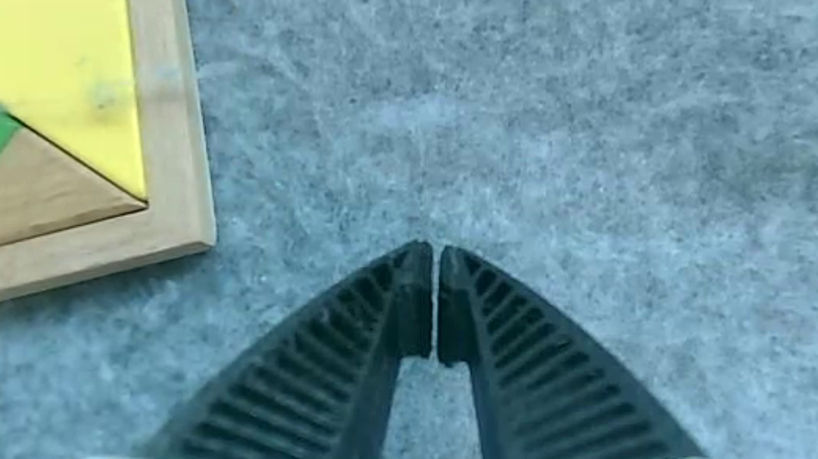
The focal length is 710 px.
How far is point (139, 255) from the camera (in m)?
0.143
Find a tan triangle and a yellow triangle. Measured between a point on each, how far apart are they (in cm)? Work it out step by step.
Tan triangle: at (36, 192), depth ≈ 14.7 cm
Yellow triangle: at (43, 46), depth ≈ 15.7 cm
Gap in the image plane ≈ 3.2 cm
Depth gap = 15.7 - 14.7 = 1.0 cm
Straight-line distance = sqrt(gap in the image plane^2 + depth gap^2) = sqrt(3.2^2 + 1.0^2) = 3.4 cm
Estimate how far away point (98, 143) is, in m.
0.150
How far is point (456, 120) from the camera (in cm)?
15.5
